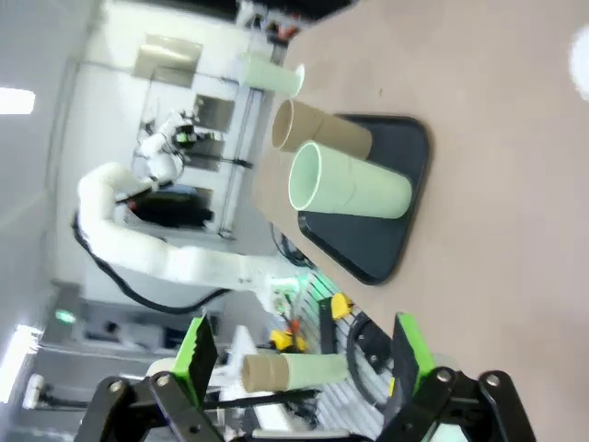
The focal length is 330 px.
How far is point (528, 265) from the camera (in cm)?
28.5
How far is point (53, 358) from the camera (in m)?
2.800
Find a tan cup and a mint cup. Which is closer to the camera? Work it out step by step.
Tan cup: at (299, 123), depth ~ 47.9 cm
Mint cup: at (329, 181), depth ~ 38.1 cm
Comparison: 38.1 < 47.9
Closer to the camera: mint cup
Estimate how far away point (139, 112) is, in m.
3.607
